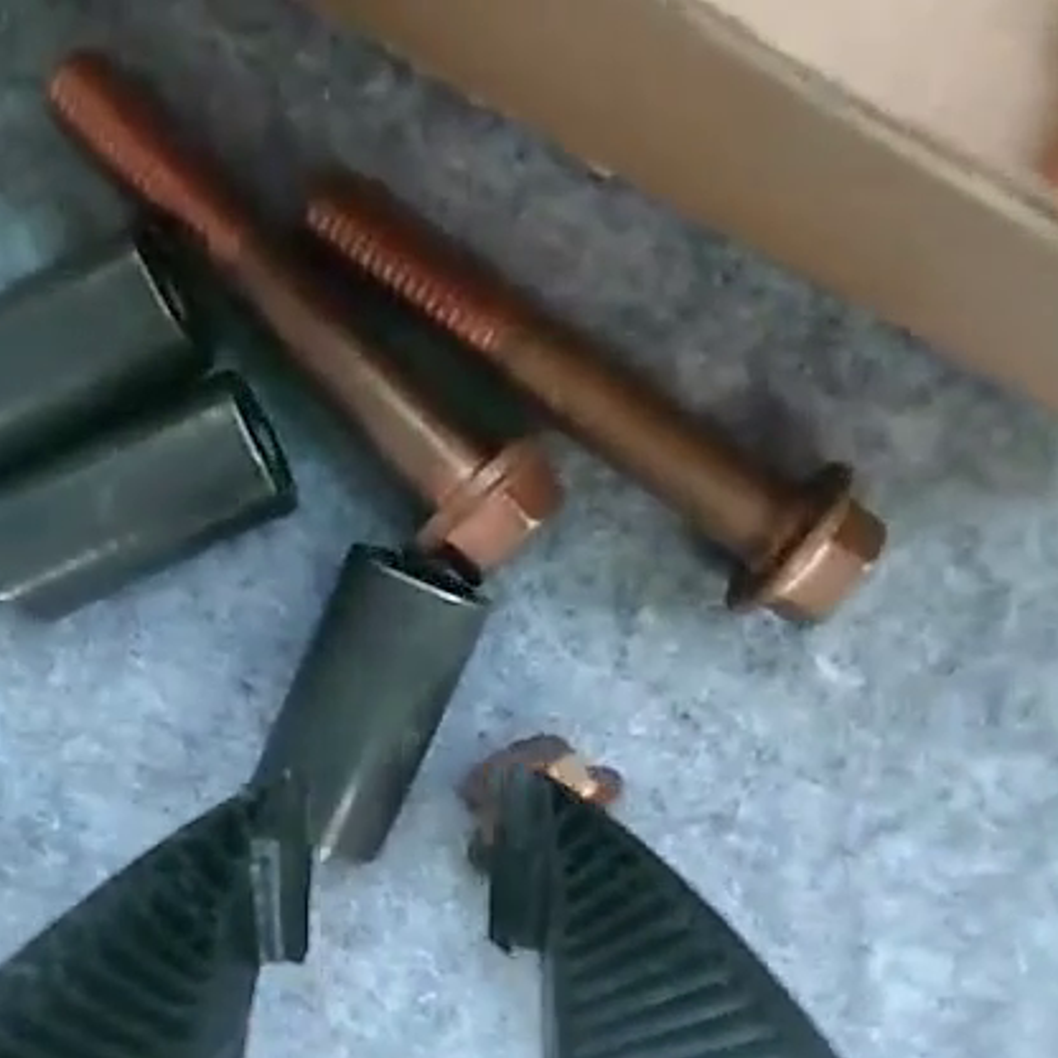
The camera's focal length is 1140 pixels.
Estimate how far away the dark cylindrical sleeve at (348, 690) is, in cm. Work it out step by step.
Real span: about 1.8 cm
Edges: (299, 669), (437, 729)
Apparent span = sqrt((437 - 299)^2 + (729 - 669)^2) = 150 px
Distance = focal length * real span / apparent span = 1140 * 1.8 / 150 = 13.7 cm
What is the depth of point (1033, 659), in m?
0.141
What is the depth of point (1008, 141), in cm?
13.6
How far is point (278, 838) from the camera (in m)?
0.112
